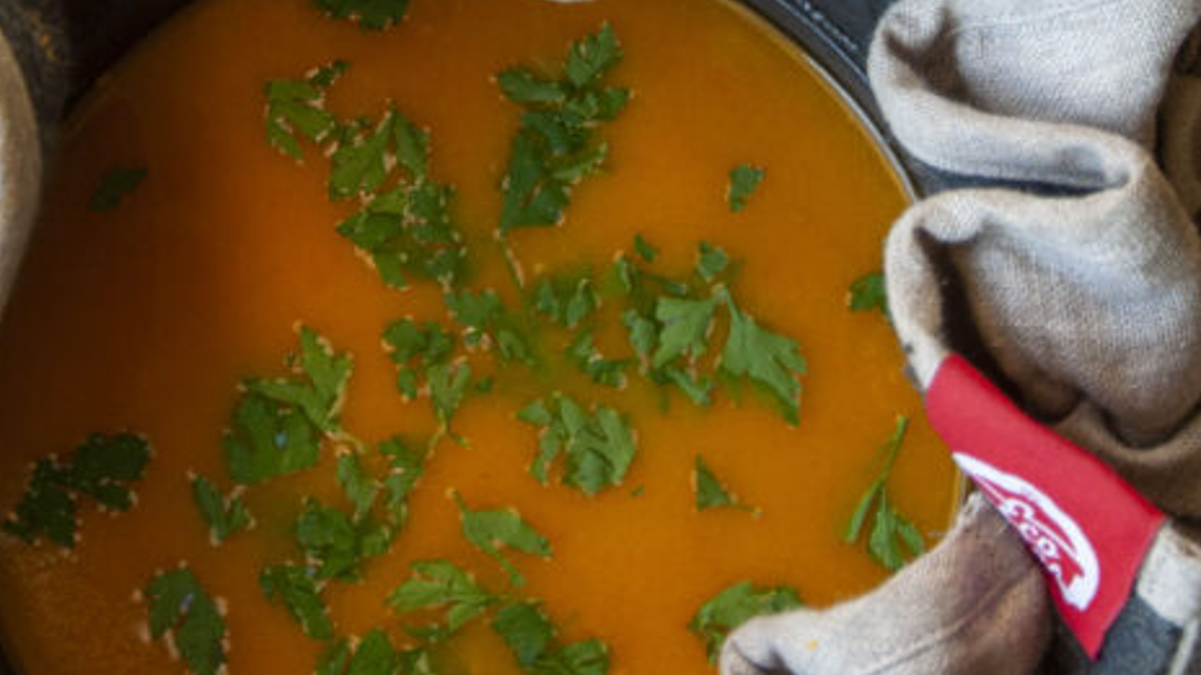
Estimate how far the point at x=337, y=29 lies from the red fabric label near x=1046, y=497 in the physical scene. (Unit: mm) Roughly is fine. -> 195
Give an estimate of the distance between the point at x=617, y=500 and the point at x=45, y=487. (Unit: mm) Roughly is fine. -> 126
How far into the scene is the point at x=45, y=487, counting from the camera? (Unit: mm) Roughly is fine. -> 736
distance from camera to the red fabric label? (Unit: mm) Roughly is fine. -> 661
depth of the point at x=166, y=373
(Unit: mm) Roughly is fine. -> 749
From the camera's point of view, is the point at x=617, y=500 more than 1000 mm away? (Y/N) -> N.
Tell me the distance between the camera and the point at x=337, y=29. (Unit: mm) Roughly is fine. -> 759
